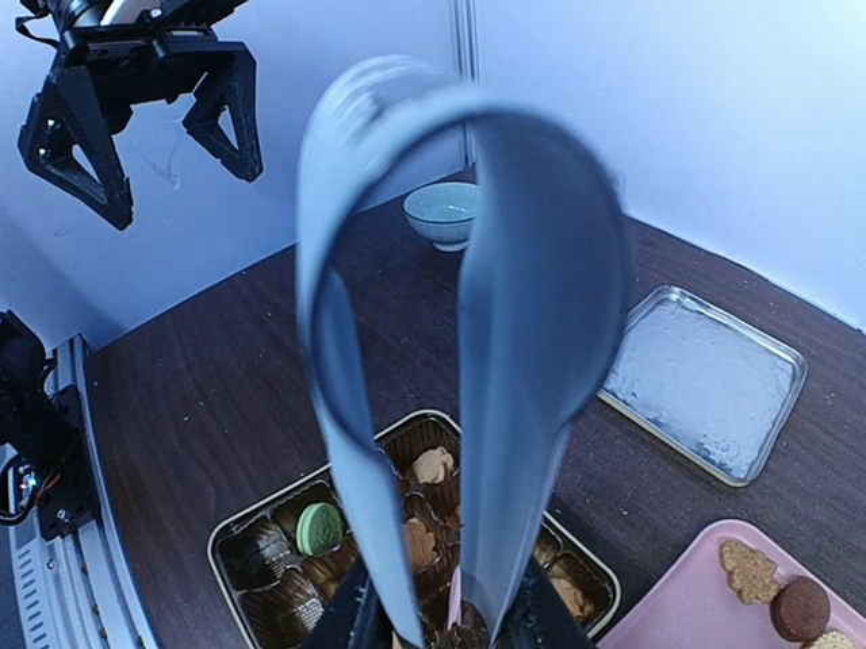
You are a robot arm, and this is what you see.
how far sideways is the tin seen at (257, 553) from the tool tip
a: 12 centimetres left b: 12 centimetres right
a
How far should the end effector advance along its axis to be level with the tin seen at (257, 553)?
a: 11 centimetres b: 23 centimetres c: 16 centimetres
a
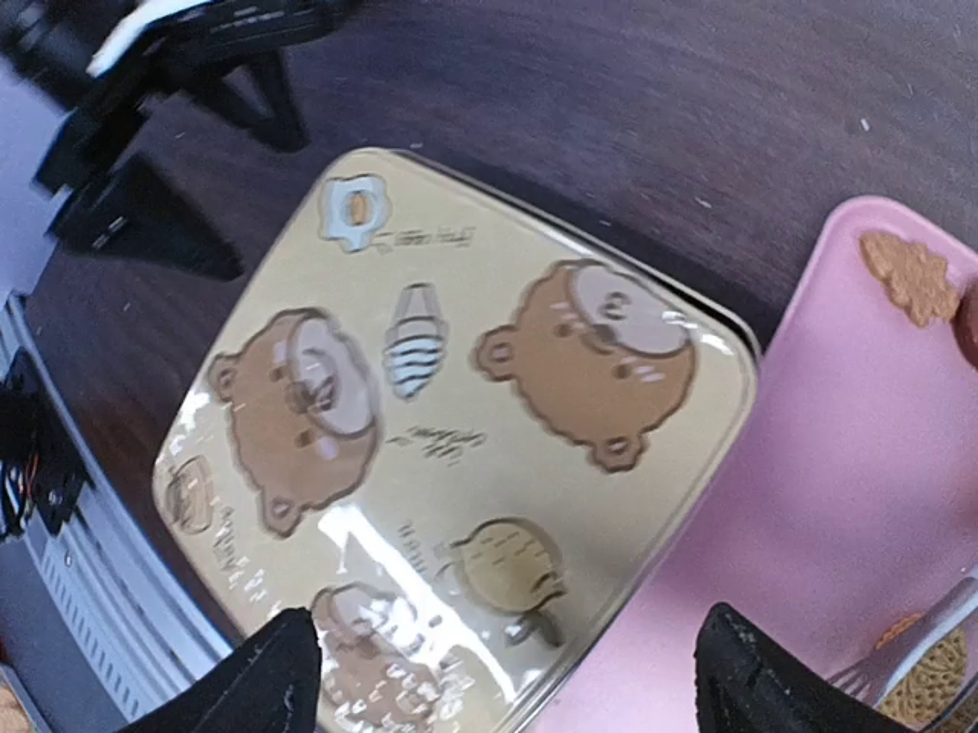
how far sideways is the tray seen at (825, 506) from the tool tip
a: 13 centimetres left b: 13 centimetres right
b
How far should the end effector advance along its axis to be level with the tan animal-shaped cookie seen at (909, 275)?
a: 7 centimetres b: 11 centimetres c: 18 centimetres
b
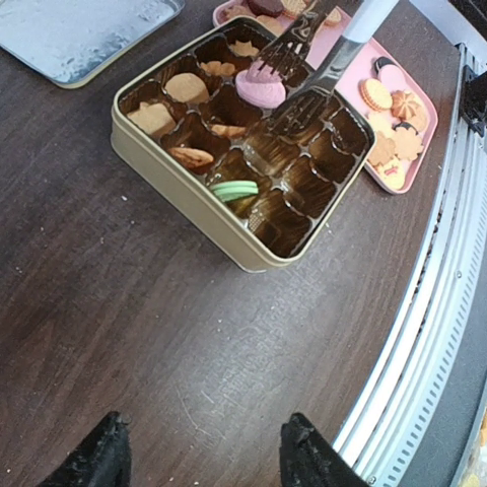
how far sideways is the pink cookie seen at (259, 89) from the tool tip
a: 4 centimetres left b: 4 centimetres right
b
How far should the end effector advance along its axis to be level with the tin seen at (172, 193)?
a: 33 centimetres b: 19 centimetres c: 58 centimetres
b
